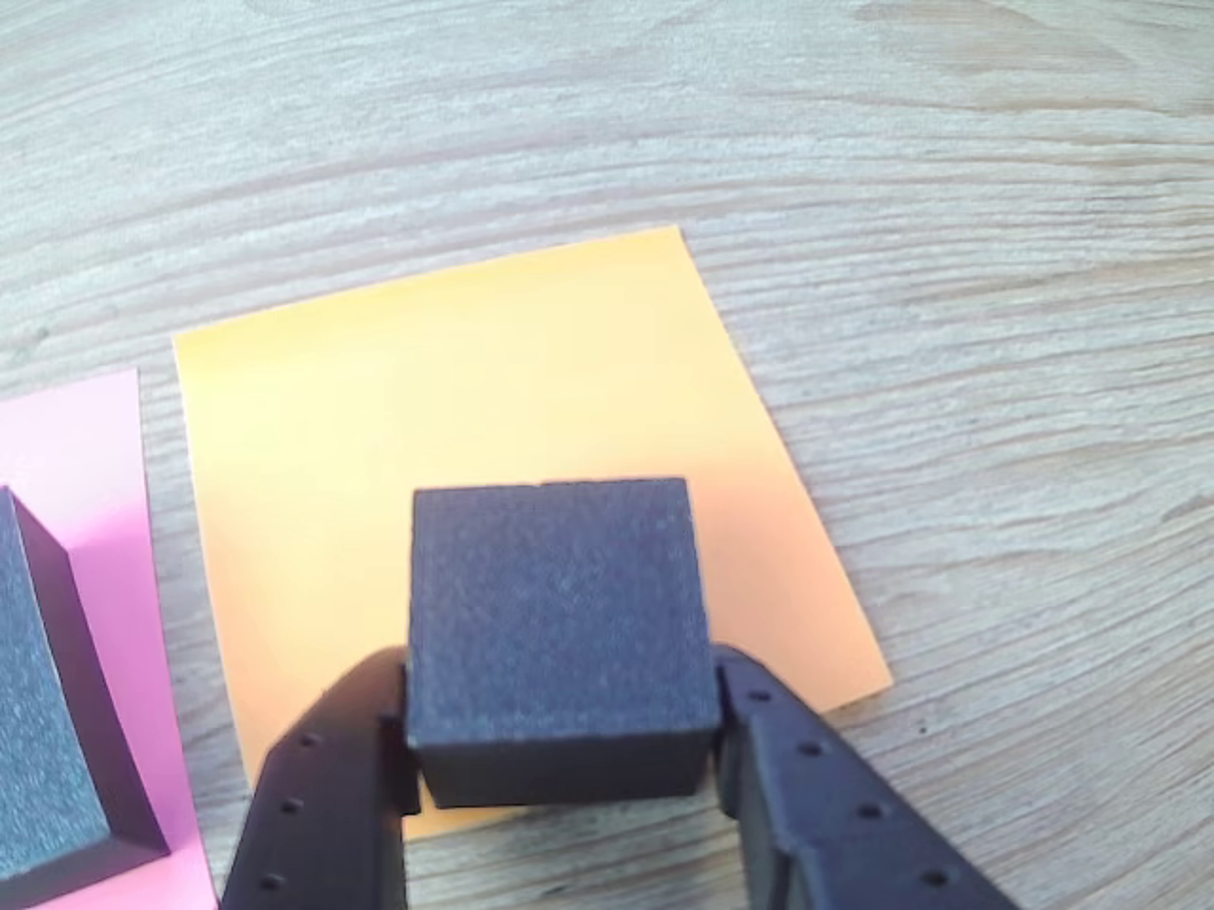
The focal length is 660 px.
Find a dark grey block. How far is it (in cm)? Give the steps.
Pixel: (562, 683)
Opposite edges: (410, 649), (706, 636)
Size in the image = sqrt((706 - 410)^2 + (649 - 636)^2) = 296 px
True size: about 4.8 cm
Depth = focal length * true size / size in the image = 660 * 4.8 / 296 = 10.7 cm
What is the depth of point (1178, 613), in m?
0.155
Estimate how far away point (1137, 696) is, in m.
0.148
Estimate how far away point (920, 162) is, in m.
0.202
